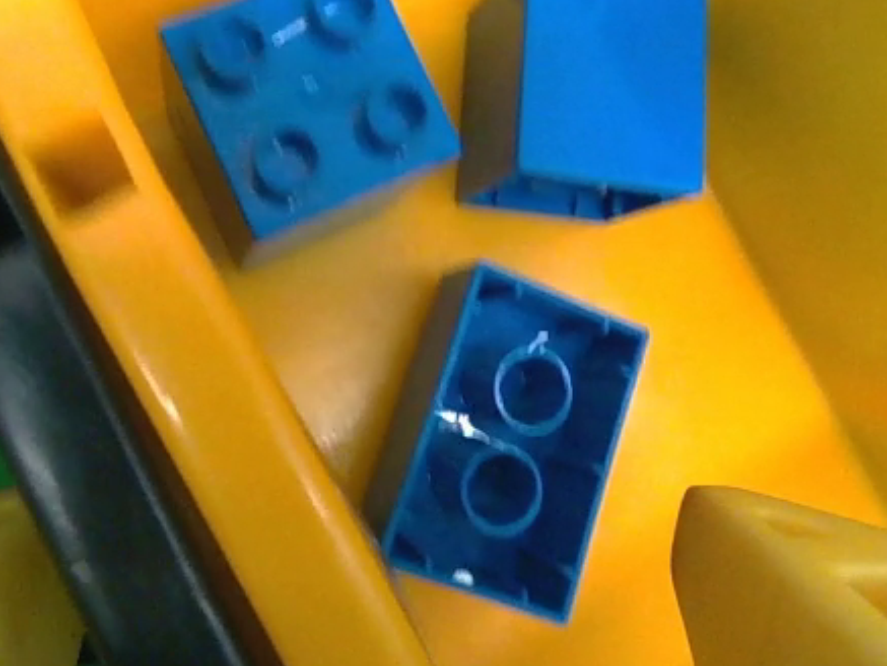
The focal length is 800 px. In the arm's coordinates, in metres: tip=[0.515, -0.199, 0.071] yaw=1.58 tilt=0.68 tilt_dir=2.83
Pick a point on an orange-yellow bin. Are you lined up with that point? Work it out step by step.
Orange-yellow bin: pixel (800, 43)
Where the gripper would land if lowered straight down: (321, 477)
Gap right in the image ≈ 0.072 m
Gap up in the image ≈ 0.071 m
Image right, in the arm's axes = (cos(yaw), sin(yaw)) = (cos(1.58), sin(1.58)) = (-0.009, 1.000)
Image up, in the arm's axes = (-sin(yaw), cos(yaw)) = (-1.000, -0.009)
Move = gap right × image right + gap up × image up = 0.072 × (-0.009, 1.000) + 0.071 × (-1.000, -0.009) = (-0.072, 0.071) m
Goal = tip + move = (0.515, -0.199) + (-0.072, 0.071) = (0.443, -0.128) m
Length of the move = √((-0.072)² + 0.071²) = 0.101 m
Lined up (within 0.02 m)? 0.101 ≥ 0.02, so no
